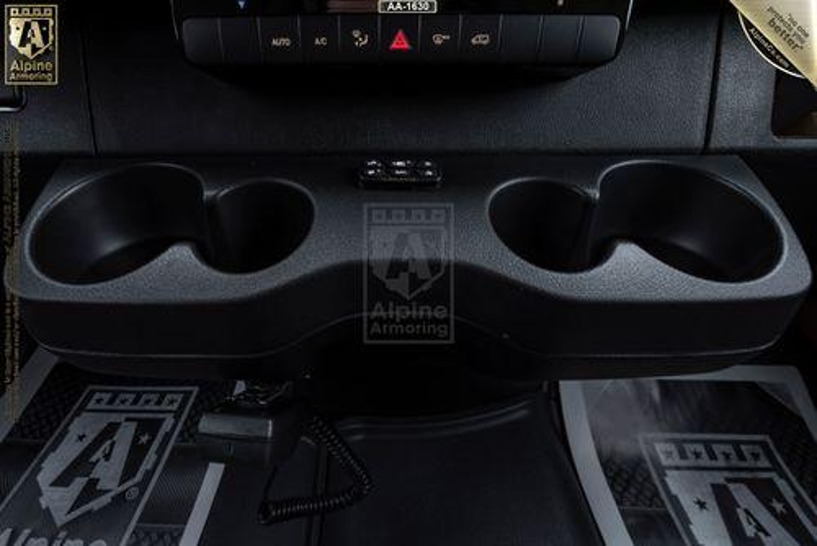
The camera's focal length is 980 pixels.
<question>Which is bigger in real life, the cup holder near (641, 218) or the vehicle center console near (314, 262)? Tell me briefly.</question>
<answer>The vehicle center console is the larger one.</answer>
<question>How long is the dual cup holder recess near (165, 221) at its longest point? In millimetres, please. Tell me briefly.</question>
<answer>It's about 150mm long.</answer>
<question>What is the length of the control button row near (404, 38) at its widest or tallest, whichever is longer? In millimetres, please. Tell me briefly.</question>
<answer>Probably 208mm.</answer>
